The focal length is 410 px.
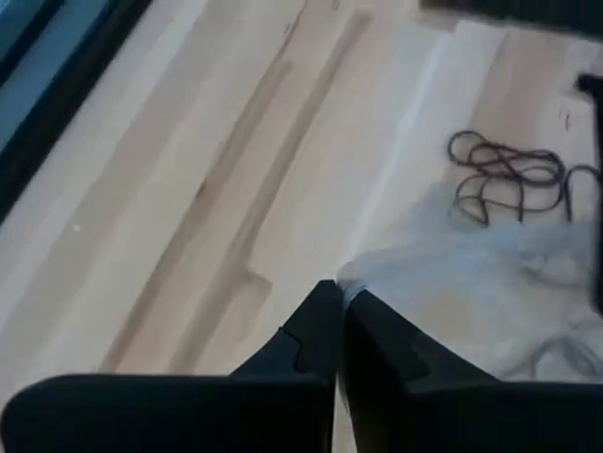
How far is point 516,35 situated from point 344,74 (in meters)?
0.142

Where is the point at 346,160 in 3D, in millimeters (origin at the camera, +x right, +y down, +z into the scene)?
(34, -50, 310)

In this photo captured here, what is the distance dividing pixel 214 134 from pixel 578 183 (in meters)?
0.274

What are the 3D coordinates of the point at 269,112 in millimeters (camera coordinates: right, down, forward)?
(-26, -92, 331)

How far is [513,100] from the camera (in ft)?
1.018

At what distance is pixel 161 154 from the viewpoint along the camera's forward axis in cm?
33.0

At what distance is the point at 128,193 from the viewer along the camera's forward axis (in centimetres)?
32.2

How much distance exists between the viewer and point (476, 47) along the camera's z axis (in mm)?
329

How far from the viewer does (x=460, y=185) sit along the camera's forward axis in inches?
11.56

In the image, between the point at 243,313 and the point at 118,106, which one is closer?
the point at 243,313

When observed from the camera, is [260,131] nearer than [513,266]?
No

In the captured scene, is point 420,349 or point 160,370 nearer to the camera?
point 420,349

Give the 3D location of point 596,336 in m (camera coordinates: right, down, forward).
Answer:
(0.185, 0.069, 0.253)

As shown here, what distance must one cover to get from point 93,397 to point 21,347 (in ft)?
1.073

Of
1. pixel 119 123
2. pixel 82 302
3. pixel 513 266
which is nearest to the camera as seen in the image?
pixel 513 266

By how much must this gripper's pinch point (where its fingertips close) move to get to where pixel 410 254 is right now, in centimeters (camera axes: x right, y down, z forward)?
(6.4, -0.1, 16.6)

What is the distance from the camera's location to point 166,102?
345mm

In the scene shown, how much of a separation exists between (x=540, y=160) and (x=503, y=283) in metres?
0.097

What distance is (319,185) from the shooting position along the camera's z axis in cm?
30.6

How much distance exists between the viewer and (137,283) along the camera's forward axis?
298mm

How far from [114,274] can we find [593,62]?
40.0 cm

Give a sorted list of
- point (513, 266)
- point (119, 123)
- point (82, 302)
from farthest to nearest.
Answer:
point (119, 123) > point (82, 302) > point (513, 266)

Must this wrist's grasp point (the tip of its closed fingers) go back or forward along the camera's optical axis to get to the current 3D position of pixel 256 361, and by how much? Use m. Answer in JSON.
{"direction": "back", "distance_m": 0.046}

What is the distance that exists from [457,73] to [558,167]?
105mm

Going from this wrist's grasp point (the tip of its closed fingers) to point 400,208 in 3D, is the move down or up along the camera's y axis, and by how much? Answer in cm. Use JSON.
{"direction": "up", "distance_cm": 3.3}

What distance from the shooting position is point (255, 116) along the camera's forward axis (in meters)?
0.331

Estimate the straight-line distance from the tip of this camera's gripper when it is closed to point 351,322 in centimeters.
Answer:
2.5
